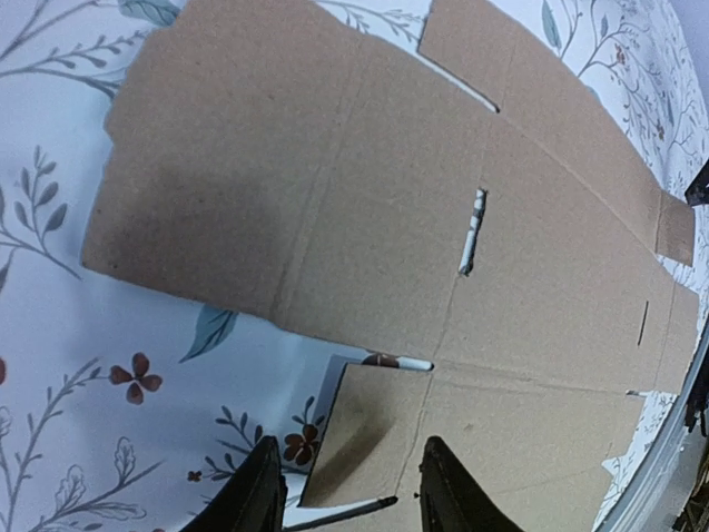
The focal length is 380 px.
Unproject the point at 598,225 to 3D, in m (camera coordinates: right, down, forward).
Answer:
(0.122, -0.020, 0.162)

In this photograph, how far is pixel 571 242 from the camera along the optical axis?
15.1cm

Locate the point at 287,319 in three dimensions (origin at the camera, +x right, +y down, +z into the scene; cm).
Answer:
(-1.7, 1.4, 9.6)

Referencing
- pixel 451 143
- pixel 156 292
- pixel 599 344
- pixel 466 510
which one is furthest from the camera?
pixel 599 344

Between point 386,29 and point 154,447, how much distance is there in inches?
5.43

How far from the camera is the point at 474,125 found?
0.120 m

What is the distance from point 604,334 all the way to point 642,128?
14.3cm

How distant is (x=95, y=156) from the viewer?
0.235 ft

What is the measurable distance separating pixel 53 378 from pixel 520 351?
15.5 centimetres

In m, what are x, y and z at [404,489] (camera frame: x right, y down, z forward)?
(0.018, 0.078, 0.117)

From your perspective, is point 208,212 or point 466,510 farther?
point 208,212

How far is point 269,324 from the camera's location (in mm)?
93

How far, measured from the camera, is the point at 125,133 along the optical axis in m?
0.074

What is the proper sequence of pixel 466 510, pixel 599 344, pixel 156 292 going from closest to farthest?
1. pixel 466 510
2. pixel 156 292
3. pixel 599 344

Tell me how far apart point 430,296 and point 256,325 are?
0.054 meters

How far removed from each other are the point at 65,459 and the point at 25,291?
0.045 meters

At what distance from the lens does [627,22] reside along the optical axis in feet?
0.630

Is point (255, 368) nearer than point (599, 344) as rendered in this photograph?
Yes

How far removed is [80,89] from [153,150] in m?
0.026

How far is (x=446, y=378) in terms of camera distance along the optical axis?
122mm

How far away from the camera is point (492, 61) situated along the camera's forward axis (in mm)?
124

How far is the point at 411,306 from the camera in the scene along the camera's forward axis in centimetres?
11.4

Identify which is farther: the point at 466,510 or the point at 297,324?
the point at 297,324
